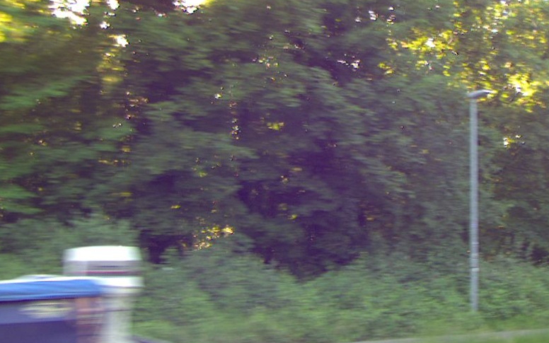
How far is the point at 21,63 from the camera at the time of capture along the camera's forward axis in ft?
51.8

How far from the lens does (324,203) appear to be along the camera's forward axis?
1811cm

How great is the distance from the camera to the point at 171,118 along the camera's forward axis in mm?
15944

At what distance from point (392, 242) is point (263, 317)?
22.9ft

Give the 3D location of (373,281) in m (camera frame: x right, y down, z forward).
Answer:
(2.19, 2.34, 15.27)

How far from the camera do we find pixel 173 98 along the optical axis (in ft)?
56.0

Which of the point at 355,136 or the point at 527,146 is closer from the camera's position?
the point at 355,136

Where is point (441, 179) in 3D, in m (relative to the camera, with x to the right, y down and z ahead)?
(4.99, 0.25, 20.90)

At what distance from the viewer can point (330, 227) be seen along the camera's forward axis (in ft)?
65.3

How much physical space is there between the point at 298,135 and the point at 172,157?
11.4 feet

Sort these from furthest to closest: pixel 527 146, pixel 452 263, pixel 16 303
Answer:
pixel 527 146, pixel 452 263, pixel 16 303

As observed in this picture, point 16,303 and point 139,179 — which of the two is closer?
point 16,303

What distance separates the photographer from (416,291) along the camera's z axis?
625 inches

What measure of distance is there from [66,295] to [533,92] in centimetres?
2123

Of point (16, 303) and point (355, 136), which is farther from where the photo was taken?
point (355, 136)

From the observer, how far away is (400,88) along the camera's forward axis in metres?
17.0

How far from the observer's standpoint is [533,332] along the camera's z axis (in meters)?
11.8

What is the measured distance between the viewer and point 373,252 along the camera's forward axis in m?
18.1

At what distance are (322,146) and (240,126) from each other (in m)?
3.36

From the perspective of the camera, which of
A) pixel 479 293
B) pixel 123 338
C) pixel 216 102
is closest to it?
pixel 123 338

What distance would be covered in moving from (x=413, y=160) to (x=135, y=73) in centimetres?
827

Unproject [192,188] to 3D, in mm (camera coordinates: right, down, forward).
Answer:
(-1919, 384, 16220)

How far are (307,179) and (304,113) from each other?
1.66 metres
